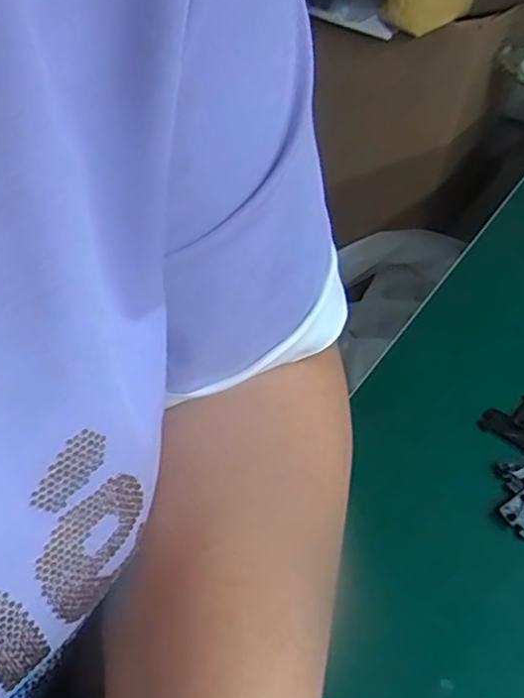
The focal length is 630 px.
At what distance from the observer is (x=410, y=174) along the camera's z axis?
100.5 centimetres

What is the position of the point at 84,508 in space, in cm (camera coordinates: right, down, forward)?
(-5.0, 4.4, 17.3)

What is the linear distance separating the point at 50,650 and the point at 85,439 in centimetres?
7.0

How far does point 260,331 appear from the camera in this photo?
0.233 metres

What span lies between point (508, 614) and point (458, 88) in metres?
0.712

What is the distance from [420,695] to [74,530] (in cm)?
15.7

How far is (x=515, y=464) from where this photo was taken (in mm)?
332

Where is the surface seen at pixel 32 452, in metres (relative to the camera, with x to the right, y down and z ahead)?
(-0.059, 0.026, 0.157)

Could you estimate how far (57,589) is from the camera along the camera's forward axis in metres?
0.174

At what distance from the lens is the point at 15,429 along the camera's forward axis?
6.01 inches

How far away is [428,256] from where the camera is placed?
3.026 ft

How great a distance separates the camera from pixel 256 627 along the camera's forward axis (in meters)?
0.181

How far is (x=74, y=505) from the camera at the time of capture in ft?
0.557

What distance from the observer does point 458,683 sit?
0.252m

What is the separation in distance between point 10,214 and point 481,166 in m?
1.119

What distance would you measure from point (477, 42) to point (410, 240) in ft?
0.874

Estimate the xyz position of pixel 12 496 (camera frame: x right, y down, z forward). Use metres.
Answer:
(-0.064, 0.038, 0.157)

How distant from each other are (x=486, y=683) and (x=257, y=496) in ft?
0.394
